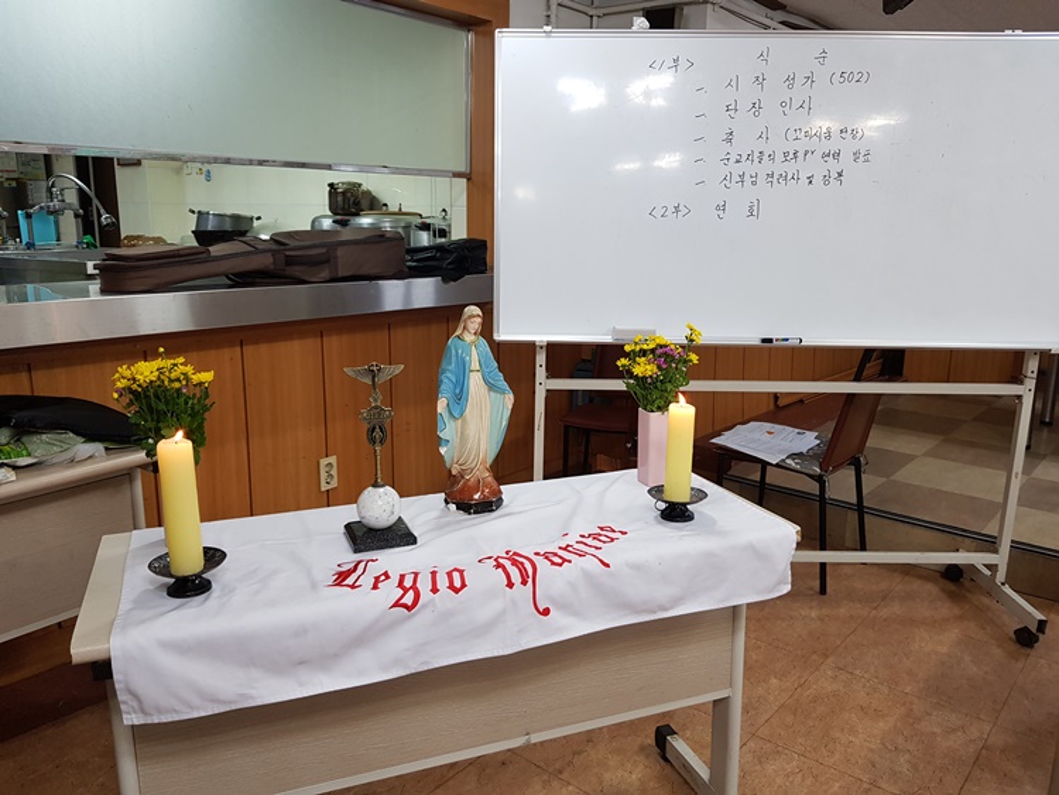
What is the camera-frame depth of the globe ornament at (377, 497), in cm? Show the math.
Edges: (366, 364), (381, 550)
True size across the view ~ 33.5 cm
Size in the image = sqrt((381 - 366)**2 + (550 - 364)**2) = 187 px
Focal length ~ 800 px
Depth = focal length * true size / size in the image = 800 * 33.5 / 187 = 143.3 cm
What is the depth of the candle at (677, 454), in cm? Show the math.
Edges: (680, 393), (674, 502)
True size across the view ~ 21.2 cm
Size in the image = sqrt((680 - 674)**2 + (502 - 393)**2) = 109 px
Depth = focal length * true size / size in the image = 800 * 21.2 / 109 = 155.6 cm
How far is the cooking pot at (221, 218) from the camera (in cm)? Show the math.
Edges: (188, 212), (262, 219)
True size across the view ~ 38.3 cm
Size in the image = sqrt((262 - 188)**2 + (219 - 212)**2) = 74 px
Depth = focal length * true size / size in the image = 800 * 38.3 / 74 = 414.1 cm
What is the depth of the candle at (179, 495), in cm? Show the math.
Edges: (173, 436), (187, 576)
True size across the view ~ 21.5 cm
Size in the image = sqrt((187 - 173)**2 + (576 - 436)**2) = 141 px
Depth = focal length * true size / size in the image = 800 * 21.5 / 141 = 122.0 cm
